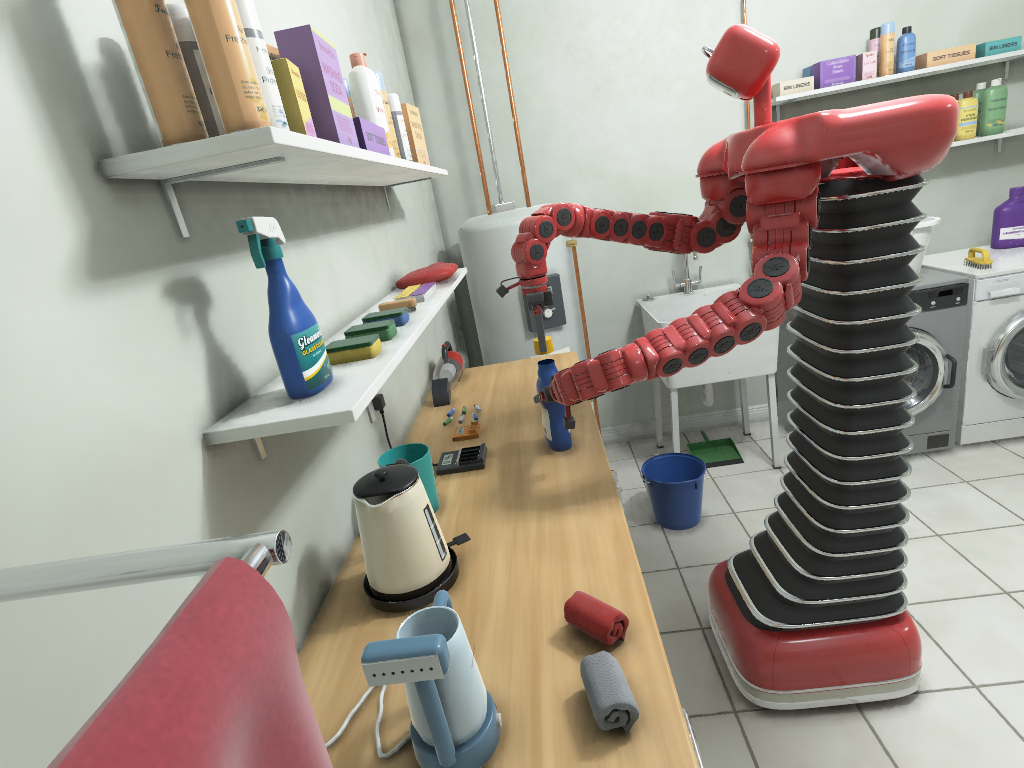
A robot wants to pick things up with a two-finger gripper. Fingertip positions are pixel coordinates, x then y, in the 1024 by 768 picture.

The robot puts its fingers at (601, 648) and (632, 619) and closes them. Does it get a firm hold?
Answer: Yes

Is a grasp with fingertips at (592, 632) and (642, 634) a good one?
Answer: No

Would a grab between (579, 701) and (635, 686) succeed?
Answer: Yes

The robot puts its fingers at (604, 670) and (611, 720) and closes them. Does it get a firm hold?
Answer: No

